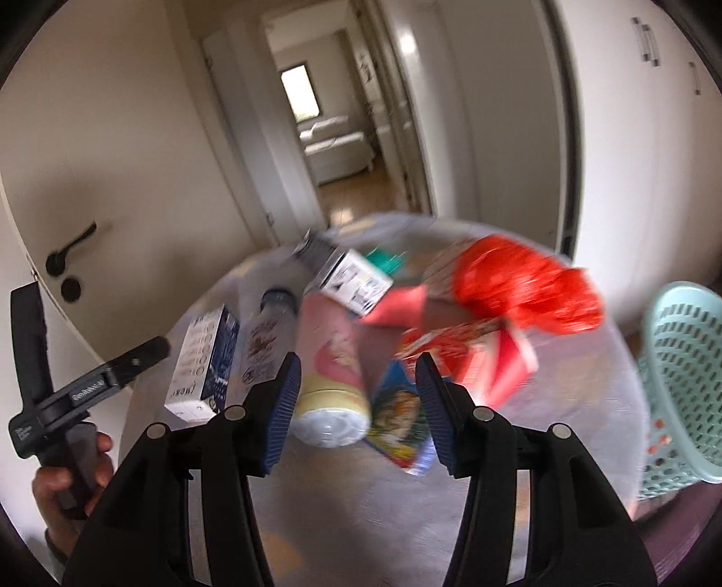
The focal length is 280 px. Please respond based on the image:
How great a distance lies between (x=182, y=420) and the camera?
0.231 m

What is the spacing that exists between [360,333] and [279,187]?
89.16 inches

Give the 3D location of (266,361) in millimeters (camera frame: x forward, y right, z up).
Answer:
(227, -82, -59)

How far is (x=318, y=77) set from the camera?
3807 mm

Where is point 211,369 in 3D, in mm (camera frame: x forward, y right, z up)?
(233, -143, -72)

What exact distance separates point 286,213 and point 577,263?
228.4 cm

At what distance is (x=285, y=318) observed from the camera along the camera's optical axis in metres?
0.266

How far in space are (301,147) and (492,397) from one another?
2.435m

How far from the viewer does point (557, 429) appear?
2.47 inches

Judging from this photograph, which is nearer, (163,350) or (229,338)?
(163,350)

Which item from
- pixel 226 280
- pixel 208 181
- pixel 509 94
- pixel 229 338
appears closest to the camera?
pixel 229 338

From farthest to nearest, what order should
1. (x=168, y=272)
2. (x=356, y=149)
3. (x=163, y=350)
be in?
(x=356, y=149) > (x=168, y=272) > (x=163, y=350)

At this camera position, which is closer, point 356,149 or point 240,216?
point 240,216

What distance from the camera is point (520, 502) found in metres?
0.113

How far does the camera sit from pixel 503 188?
751 mm

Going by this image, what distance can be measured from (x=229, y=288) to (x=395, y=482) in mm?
367

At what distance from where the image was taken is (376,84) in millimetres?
1937

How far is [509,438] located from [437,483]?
113 mm

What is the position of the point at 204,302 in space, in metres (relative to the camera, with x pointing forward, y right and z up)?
(0.396, -0.251, -0.014)

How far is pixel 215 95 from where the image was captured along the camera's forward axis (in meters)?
1.568

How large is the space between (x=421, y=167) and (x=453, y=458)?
1103mm

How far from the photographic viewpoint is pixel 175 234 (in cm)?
68.3

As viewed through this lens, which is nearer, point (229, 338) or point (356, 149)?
point (229, 338)
